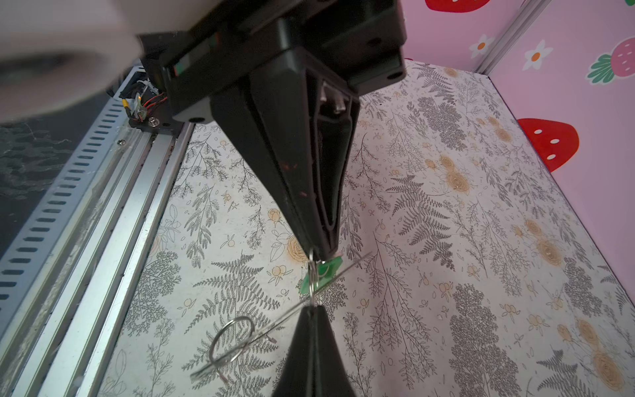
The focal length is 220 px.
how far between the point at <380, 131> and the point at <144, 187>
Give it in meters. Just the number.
0.402
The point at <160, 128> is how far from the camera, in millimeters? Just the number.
340
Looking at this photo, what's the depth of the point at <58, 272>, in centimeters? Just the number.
23.6
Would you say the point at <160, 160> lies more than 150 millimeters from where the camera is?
Yes.
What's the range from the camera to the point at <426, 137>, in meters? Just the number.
0.455
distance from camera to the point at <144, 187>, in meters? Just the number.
0.301
